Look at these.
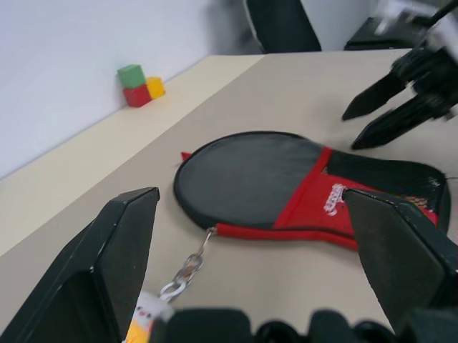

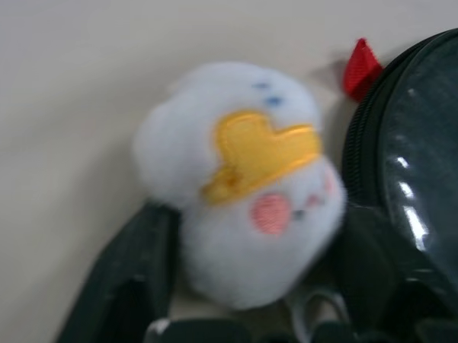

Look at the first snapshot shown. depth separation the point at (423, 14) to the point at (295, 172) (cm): 8
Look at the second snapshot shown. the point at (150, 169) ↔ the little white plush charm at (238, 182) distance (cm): 2
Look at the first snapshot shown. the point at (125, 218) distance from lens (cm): 7
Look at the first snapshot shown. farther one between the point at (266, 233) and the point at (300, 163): point at (300, 163)
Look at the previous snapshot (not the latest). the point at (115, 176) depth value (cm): 45
